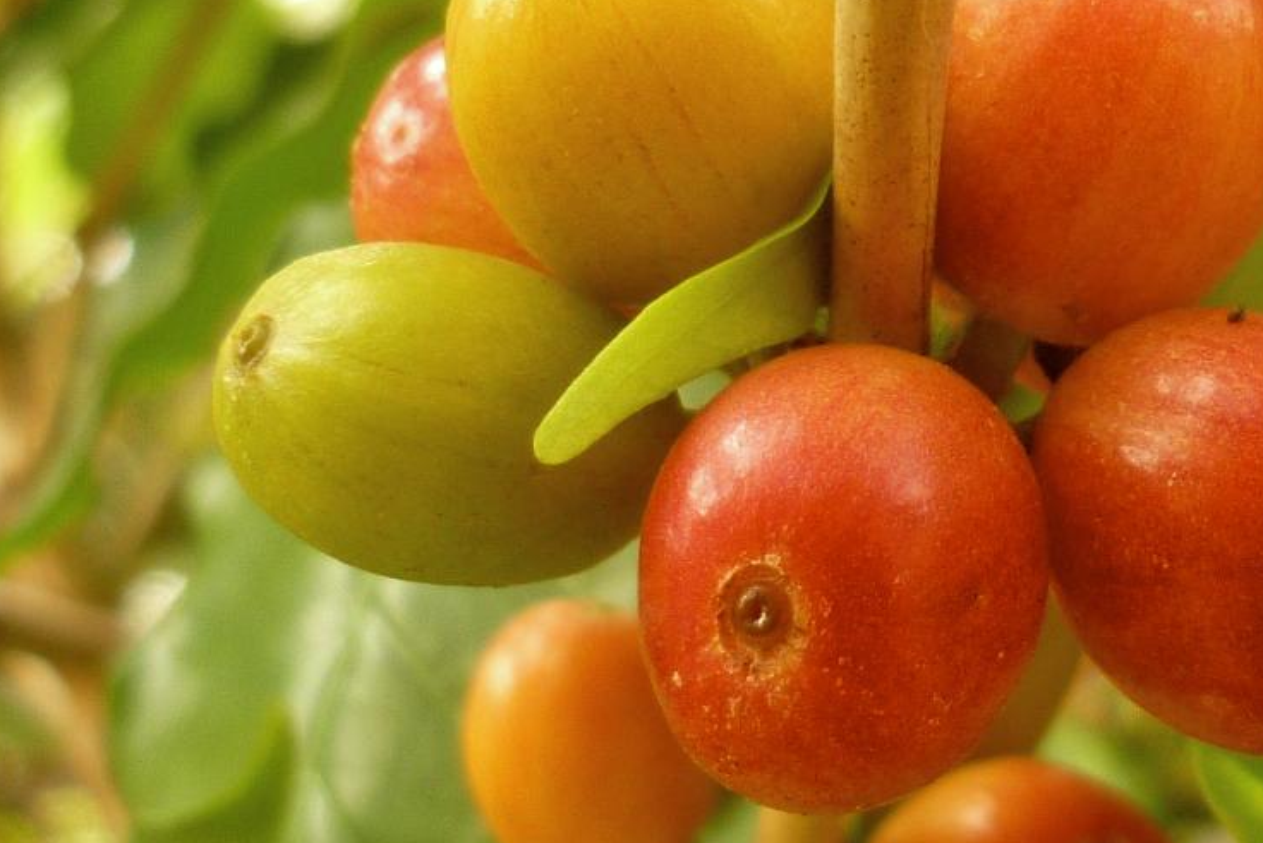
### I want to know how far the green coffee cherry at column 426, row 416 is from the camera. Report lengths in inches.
4.0

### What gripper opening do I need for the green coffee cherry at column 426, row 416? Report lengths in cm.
1.0

